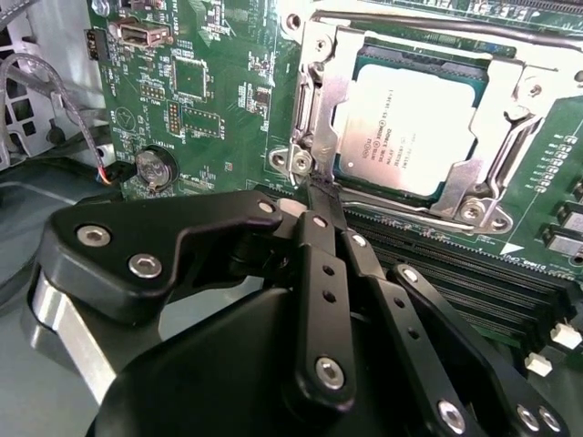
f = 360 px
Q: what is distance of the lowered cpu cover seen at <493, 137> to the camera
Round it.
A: 0.12 m or so.
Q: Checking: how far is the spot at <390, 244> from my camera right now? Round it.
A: Looks like 0.16 m.
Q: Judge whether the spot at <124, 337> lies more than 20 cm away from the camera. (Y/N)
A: N
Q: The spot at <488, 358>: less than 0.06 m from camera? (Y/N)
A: N
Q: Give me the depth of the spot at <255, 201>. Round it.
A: The depth is 0.12 m.
